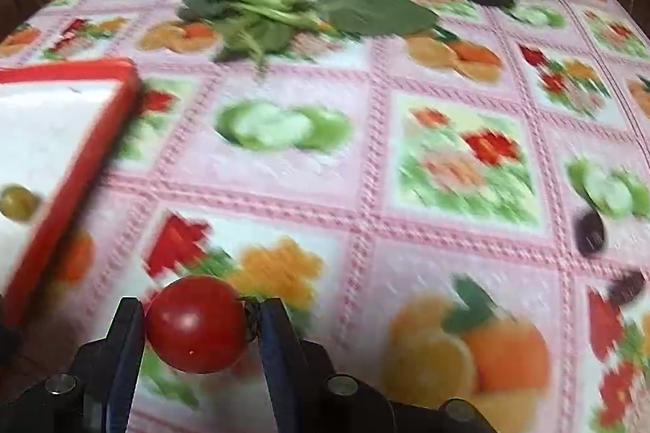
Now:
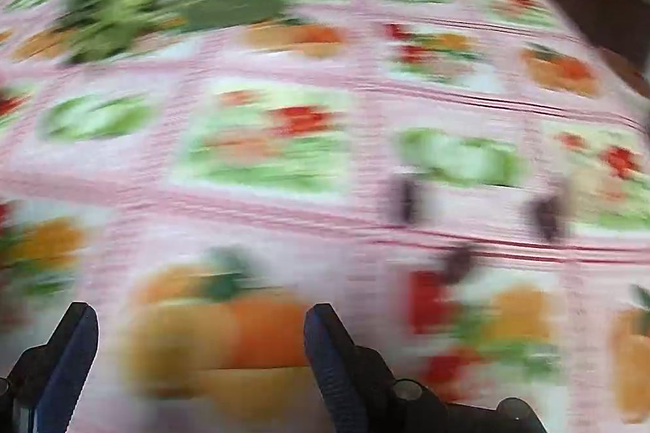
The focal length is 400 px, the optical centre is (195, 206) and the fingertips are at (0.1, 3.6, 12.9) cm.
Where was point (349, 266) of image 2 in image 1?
[558, 294]
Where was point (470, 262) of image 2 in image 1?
[630, 288]
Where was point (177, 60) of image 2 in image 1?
[347, 68]
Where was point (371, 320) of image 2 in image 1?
[576, 343]
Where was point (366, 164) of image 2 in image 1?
[549, 195]
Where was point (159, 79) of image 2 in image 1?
[337, 89]
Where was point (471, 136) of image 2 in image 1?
[615, 169]
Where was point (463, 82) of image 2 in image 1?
[597, 113]
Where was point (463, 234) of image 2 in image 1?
[622, 263]
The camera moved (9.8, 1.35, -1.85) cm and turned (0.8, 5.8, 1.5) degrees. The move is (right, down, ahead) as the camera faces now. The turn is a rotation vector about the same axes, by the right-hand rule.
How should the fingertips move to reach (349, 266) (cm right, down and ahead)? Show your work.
Same point in image 1: (558, 294)
Lens distortion: too large to triangulate
Estimated depth ≈ 17.1 cm
Right of the camera ≈ 7.0 cm
Down from the camera ≈ 2.7 cm
From the fingertips = (right, down, depth) - fingertips = (7.0, 2.7, 17.1) - (0.1, 3.6, 12.9) = (6.9, -0.9, 4.2) cm
Between the fingers? no
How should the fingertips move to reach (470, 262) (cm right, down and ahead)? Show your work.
Same point in image 1: (630, 288)
Lens distortion: too large to triangulate
Estimated depth ≈ 15.8 cm
Right of the camera ≈ 13.2 cm
Down from the camera ≈ 2.7 cm
From the fingertips = (right, down, depth) - fingertips = (13.2, 2.7, 15.8) - (0.1, 3.6, 12.9) = (13.1, -0.9, 2.9) cm
Between the fingers? no
